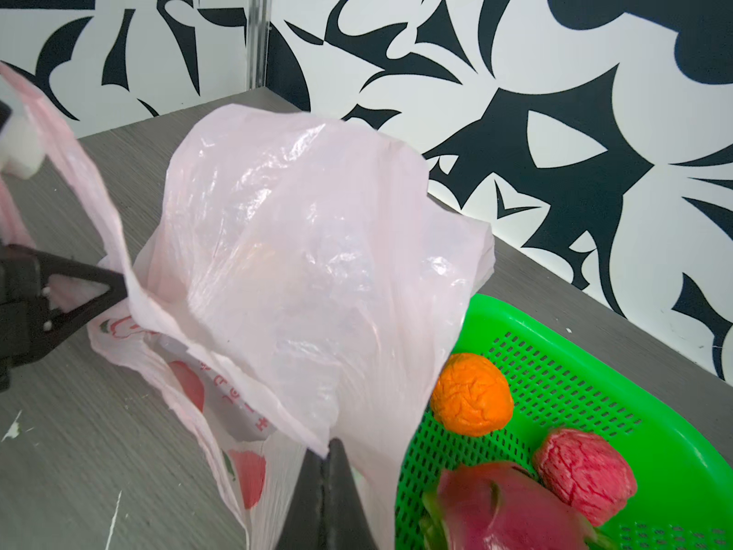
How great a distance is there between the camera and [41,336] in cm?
16.3

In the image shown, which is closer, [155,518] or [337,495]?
[337,495]

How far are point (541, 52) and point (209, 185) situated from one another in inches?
19.81

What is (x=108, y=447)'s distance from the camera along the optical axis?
0.222 metres

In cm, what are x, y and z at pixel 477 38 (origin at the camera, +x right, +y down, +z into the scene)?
(16.3, -33.2, 48.9)

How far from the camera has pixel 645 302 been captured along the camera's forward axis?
0.559 metres

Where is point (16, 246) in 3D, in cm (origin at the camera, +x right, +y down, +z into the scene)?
(-20.1, -1.5, 15.4)

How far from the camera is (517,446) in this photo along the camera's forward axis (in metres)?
0.336

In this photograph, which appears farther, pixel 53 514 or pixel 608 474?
pixel 608 474

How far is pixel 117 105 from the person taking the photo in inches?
18.54

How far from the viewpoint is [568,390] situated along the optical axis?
1.046 ft

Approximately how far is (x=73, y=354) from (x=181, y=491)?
0.155 metres

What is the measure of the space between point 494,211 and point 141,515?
0.621m

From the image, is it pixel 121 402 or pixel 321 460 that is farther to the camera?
pixel 121 402

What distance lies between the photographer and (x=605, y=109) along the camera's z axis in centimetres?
47.1

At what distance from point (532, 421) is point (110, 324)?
406mm

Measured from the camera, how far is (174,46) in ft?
1.662

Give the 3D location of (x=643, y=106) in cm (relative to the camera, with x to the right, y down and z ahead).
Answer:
(36.0, -20.7, 45.4)

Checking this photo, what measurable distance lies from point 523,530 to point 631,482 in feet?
0.474

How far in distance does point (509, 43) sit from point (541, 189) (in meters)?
0.212

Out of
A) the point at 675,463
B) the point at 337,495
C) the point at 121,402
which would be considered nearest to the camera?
the point at 337,495

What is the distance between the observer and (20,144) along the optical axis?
14.2cm

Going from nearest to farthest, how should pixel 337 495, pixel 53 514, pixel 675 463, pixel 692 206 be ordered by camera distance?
1. pixel 337 495
2. pixel 53 514
3. pixel 675 463
4. pixel 692 206
